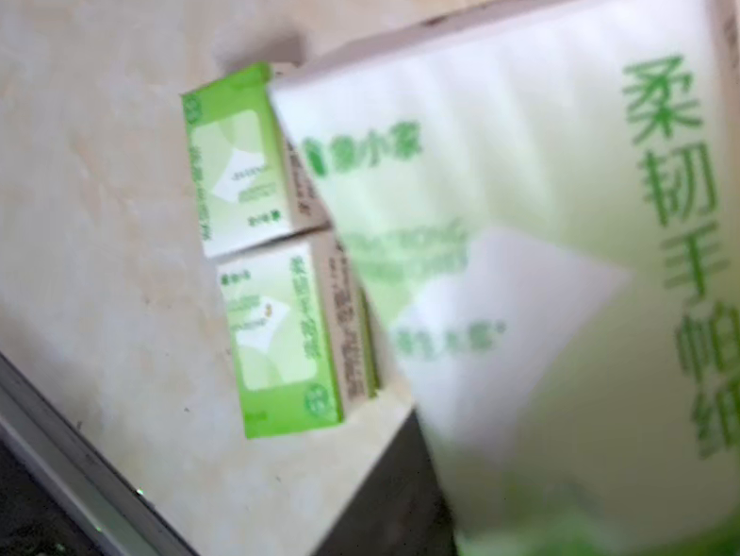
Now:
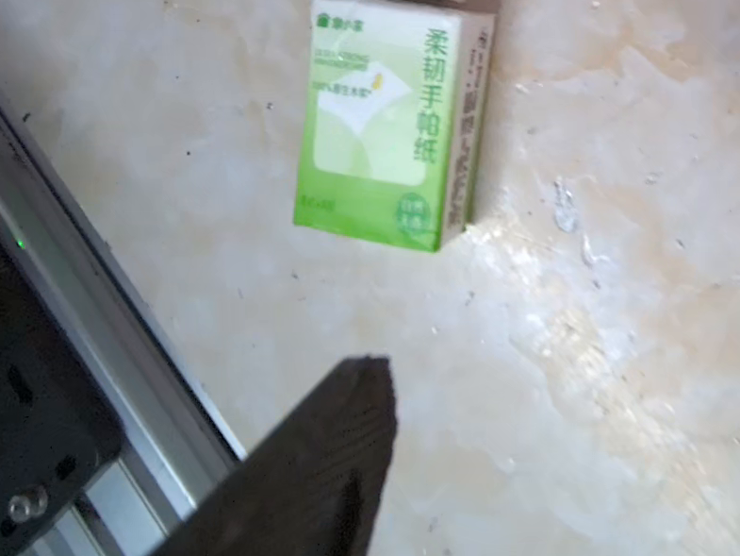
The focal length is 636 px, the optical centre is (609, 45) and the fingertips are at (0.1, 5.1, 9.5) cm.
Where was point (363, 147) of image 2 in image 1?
[273, 362]
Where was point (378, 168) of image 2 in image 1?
[286, 374]
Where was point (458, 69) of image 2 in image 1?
[319, 278]
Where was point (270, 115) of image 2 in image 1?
[230, 357]
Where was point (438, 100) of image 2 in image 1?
[310, 307]
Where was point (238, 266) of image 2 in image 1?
[239, 486]
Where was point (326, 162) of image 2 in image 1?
[253, 383]
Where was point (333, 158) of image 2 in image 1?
[256, 378]
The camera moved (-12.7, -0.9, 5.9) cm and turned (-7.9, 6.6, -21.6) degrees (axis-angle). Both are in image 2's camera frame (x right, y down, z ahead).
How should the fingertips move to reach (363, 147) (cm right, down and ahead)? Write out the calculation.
Same point in image 1: (273, 362)
Lens distortion: small
Without the rotation = (273, 362) rotated by (7.9, -6.6, 21.6) degrees = (109, 120)
Shift in x = 109 - 363 = -254 px
Pixels from centre = 109 - 609 = -500 px
Depth = (focal length * move right - pixels from centre * move ahead) / shift = (636 * (-12.7) - (-500) * 5.9) / (-254) = (-8077.2 - (-2950)) / (-254) = -5127.2 / (-254) = 20.2 cm
Right of the camera ~ -7.8 cm
Down from the camera ~ 3.0 cm
Offset = (right, down, depth) - fingertips = (-7.8, 3.0, 20.2) - (0.1, 5.1, 9.5) = (-7.9, -2.1, 10.7) cm
Is that point where the fingertips would close? no
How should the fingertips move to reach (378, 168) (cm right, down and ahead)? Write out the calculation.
Same point in image 1: (286, 374)
Lens distortion: small
Without the rotation = (286, 374) rotated by (7.9, -6.6, 21.6) degrees = (119, 136)
Shift in x = 119 - 378 = -259 px
Pixels from centre = 119 - 609 = -490 px
Depth = (focal length * move right - pixels from centre * move ahead) / shift = (636 * (-12.7) - (-490) * 5.9) / (-259) = (-8077.2 - (-2891)) / (-259) = -5186.2 / (-259) = 20.0 cm
Right of the camera ~ -7.3 cm
Down from the camera ~ 3.6 cm
Offset = (right, down, depth) - fingertips = (-7.3, 3.6, 20.0) - (0.1, 5.1, 9.5) = (-7.4, -1.5, 10.5) cm
Is that point where the fingertips would close? no
